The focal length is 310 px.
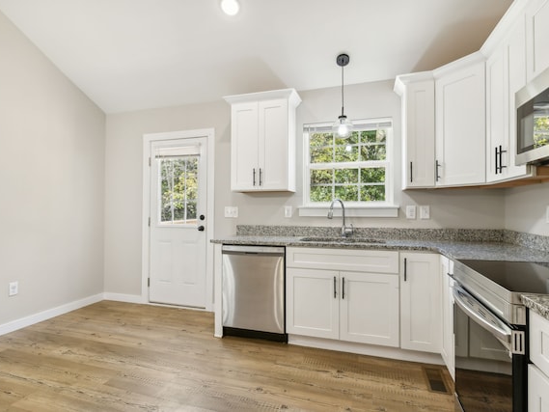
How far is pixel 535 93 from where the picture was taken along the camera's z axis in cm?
157

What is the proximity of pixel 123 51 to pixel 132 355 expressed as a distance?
2981mm

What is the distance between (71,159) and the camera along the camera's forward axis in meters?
3.64

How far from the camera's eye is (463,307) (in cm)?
163

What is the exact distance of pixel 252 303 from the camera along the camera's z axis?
9.29 feet

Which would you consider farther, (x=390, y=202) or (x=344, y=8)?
(x=390, y=202)

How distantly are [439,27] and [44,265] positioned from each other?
4.52 meters

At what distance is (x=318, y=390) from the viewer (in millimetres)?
2077

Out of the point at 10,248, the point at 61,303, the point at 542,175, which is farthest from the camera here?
the point at 61,303

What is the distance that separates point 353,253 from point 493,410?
4.56ft

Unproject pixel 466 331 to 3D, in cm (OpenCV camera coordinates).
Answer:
(97, 63, 160)

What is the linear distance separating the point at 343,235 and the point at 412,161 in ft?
3.06

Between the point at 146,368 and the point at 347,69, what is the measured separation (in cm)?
318

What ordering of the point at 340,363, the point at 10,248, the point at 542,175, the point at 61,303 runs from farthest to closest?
the point at 61,303
the point at 10,248
the point at 340,363
the point at 542,175

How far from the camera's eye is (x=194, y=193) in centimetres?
377

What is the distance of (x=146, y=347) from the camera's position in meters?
2.67

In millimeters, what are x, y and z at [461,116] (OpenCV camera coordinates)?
(1470, -707, 2498)

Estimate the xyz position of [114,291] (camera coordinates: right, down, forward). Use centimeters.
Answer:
(-213, 114, 404)

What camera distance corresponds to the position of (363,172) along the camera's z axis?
3304 millimetres

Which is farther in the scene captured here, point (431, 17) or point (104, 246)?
point (104, 246)

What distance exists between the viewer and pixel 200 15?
277cm

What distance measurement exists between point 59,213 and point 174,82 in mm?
2014

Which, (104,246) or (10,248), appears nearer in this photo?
(10,248)
